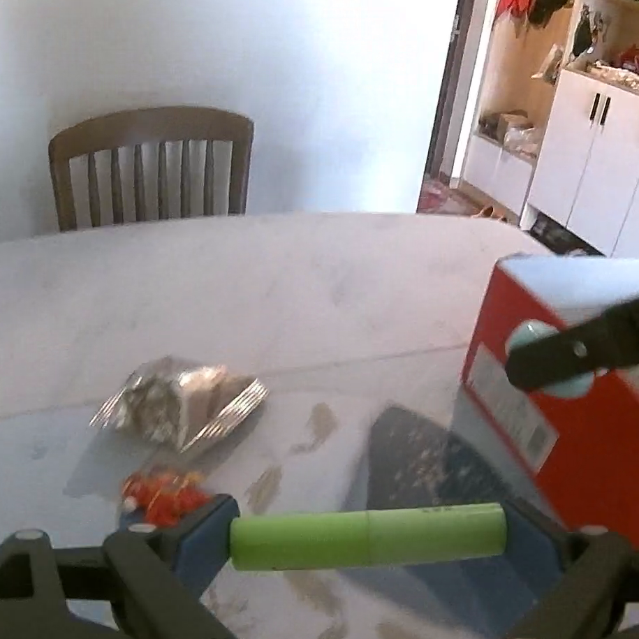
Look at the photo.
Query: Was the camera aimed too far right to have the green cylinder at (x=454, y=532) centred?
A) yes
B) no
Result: B) no
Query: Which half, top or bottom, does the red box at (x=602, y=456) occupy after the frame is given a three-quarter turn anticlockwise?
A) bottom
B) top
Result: A) bottom
